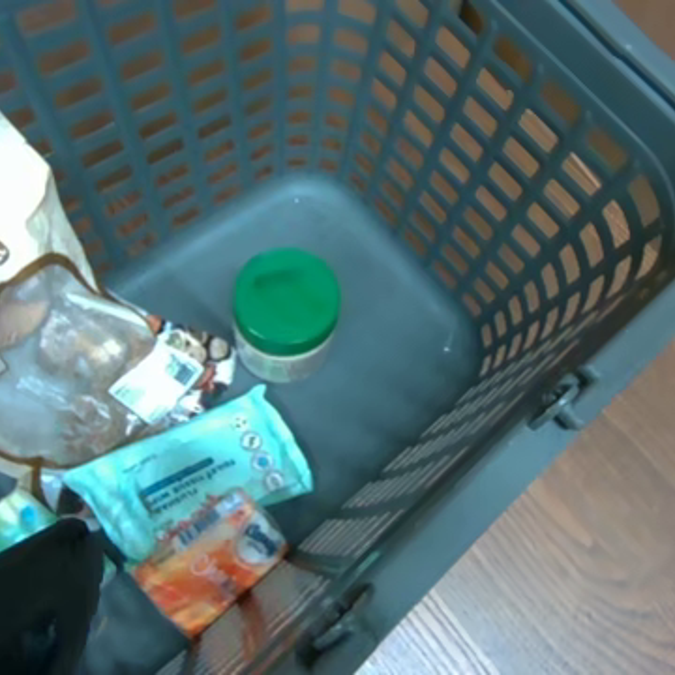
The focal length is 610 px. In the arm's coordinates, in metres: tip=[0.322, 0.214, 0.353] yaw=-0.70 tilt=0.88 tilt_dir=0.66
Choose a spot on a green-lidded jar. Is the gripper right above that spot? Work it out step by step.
Green-lidded jar: at (284, 299)
Where the gripper would land: (298, 579)
Error right in the picture: about -0.020 m
Error up in the picture: about 0.162 m
Picture right, in the arm's axes = (cos(yaw), sin(yaw)) = (cos(-0.70), sin(-0.70)) = (0.765, -0.644)
Picture up, in the arm's axes = (-sin(yaw), cos(yaw)) = (0.644, 0.765)
Move = error right * picture right + error up * picture up = -0.020 * (0.765, -0.644) + 0.162 * (0.644, 0.765) = (0.089, 0.137) m
Target = tip + move = (0.322, 0.214) + (0.089, 0.137) = (0.411, 0.351) m
Length of the move = sqrt(0.089^2 + 0.137^2) = 0.163 m
Lined up (within 0.02 m)? 0.163 >= 0.02, so no
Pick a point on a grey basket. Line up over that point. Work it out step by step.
Grey basket: at (642, 169)
Where the gripper would land: (298, 579)
Error right in the picture: about 0.141 m
Error up in the picture: about 0.184 m
Picture right, in the arm's axes = (cos(yaw), sin(yaw)) = (cos(-0.70), sin(-0.70)) = (0.765, -0.644)
Picture up, in the arm's axes = (-sin(yaw), cos(yaw)) = (0.644, 0.765)
Move = error right * picture right + error up * picture up = 0.141 * (0.765, -0.644) + 0.184 * (0.644, 0.765) = (0.226, 0.050) m
Target = tip + move = (0.322, 0.214) + (0.226, 0.050) = (0.548, 0.264) m
Length of the move = sqrt(0.226^2 + 0.050^2) = 0.231 m
Already lined up (within 0.02 m)? 0.231 >= 0.02, so no
